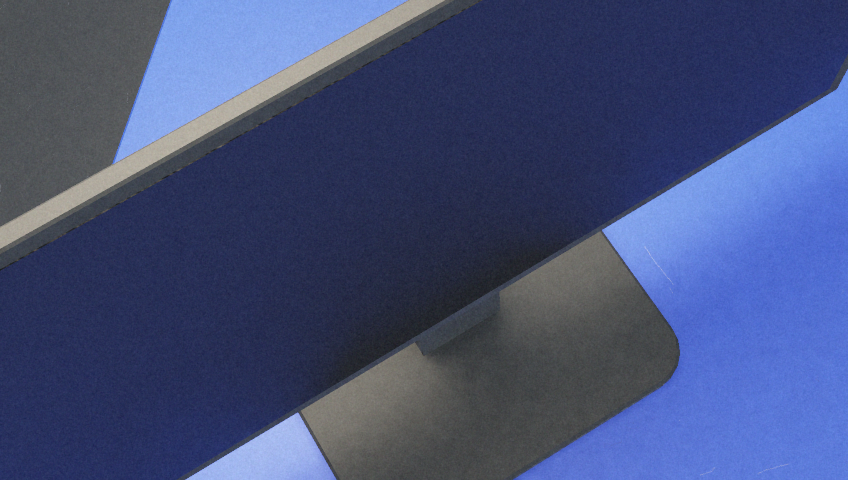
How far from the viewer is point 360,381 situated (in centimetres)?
72.4

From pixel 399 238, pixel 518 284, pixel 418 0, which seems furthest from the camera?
pixel 518 284

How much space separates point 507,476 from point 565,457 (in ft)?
0.125

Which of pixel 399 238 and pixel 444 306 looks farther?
pixel 444 306

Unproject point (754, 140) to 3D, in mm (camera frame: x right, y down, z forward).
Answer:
(214, -65, 774)

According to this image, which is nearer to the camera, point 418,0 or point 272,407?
point 418,0

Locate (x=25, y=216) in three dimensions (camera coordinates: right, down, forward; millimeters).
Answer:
(-118, -7, 354)

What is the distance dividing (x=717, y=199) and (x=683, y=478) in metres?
0.180

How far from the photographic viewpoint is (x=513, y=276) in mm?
653

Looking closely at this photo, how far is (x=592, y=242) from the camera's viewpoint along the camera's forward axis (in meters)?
0.746

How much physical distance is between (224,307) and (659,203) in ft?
1.224

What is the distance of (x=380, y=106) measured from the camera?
1.321ft

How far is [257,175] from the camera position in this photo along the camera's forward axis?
15.59 inches

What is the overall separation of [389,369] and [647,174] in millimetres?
203

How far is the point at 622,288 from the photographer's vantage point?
2.408ft

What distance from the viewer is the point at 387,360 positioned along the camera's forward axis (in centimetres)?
72.8

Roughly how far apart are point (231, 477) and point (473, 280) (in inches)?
8.33

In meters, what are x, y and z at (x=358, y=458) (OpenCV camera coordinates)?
(-0.039, 0.130, 0.708)

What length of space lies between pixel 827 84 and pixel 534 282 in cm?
20.7

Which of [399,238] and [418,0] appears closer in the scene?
[418,0]

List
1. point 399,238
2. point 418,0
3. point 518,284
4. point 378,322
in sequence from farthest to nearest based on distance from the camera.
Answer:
point 518,284 → point 378,322 → point 399,238 → point 418,0

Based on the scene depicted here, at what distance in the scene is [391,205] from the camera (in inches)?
18.84

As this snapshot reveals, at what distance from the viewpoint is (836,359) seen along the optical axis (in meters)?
0.720
